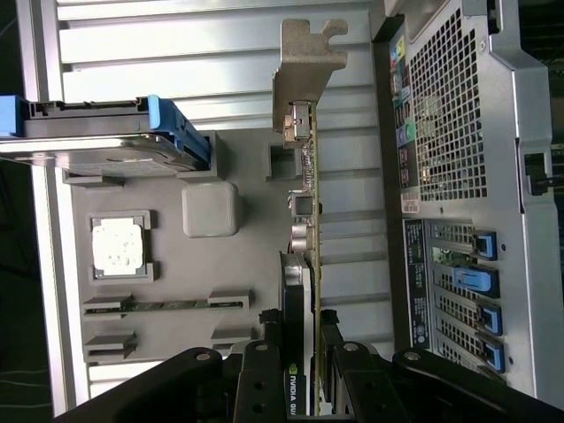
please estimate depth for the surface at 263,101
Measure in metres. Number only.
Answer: 0.329
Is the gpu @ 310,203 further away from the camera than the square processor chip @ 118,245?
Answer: no
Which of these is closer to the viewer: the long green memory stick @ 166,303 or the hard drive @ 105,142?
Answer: hard drive
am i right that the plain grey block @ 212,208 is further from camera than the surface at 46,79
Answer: no
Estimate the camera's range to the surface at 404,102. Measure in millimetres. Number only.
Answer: 293
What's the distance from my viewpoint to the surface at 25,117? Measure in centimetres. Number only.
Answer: 17.1
